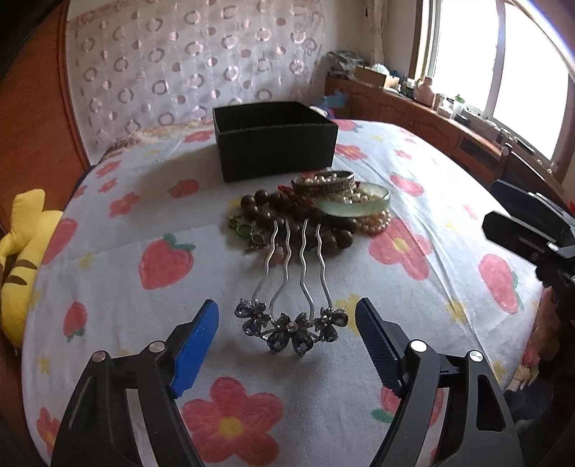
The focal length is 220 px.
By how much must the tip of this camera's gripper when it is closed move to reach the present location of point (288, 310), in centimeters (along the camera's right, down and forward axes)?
(0.1, 0.6, 0.3)

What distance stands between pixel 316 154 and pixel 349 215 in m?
0.103

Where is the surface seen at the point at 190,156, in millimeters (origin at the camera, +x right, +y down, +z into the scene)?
(-134, -122, 269)

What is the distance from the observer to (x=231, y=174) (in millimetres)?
214

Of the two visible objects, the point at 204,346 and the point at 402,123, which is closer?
the point at 204,346

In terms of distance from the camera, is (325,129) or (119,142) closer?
(325,129)

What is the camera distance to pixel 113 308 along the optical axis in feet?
0.396

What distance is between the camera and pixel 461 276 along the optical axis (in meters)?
0.153

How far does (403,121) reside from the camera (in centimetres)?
122.3

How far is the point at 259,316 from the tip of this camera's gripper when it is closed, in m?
0.023

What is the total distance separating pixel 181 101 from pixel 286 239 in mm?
2047

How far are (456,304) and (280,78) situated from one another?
2.211 meters

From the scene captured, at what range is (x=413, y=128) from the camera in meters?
1.170

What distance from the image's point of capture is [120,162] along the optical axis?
274mm

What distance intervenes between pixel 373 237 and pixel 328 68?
7.749 ft

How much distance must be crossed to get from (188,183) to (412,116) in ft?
5.098

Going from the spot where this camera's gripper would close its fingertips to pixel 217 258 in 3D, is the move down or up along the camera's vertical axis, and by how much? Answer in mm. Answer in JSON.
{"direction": "up", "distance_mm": 25}

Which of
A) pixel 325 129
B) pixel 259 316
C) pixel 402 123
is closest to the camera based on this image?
pixel 259 316

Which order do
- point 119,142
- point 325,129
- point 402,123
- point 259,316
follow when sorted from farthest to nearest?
point 402,123
point 119,142
point 325,129
point 259,316

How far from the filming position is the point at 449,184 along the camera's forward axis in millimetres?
265

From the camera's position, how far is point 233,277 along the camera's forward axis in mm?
148

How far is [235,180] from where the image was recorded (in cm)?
22.1

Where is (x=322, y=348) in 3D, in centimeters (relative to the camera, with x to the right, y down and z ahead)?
(2.1, 6.1, 11.7)

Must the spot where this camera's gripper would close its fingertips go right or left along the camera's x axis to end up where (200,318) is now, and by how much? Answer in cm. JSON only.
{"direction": "left", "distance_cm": 3.8}

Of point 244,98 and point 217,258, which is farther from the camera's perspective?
point 244,98

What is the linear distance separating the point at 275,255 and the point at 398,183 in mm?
188

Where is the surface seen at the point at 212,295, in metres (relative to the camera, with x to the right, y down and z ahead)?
(-0.049, 0.033, 0.137)
